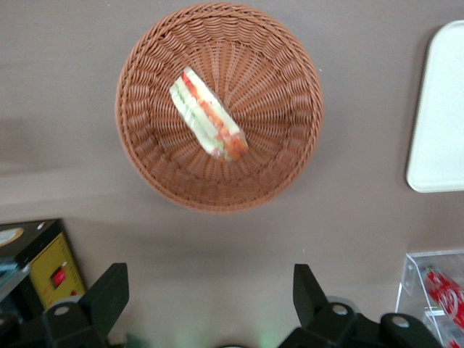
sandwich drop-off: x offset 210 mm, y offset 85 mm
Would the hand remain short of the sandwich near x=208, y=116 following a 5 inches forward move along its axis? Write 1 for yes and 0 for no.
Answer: 1
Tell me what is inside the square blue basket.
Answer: The basket is actually round and brown, and it holds a wrapped sandwich.
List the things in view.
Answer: Wicker basket, sandwich, white tray, black and yellow box, clear container with red items, black gripper
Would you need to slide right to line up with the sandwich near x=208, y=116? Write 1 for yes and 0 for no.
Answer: 0
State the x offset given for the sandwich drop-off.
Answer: The x offset for the sandwich drop-off is 210 mm.
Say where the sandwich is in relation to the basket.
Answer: In the basket
